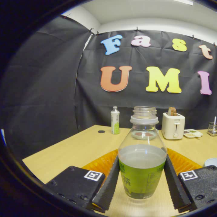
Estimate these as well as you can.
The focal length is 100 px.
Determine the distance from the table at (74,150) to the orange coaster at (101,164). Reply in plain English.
Around 35.9 centimetres.
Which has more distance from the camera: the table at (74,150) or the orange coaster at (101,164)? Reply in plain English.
The table is the more distant one.
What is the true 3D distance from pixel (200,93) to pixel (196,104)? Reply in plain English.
About 14.0 centimetres apart.
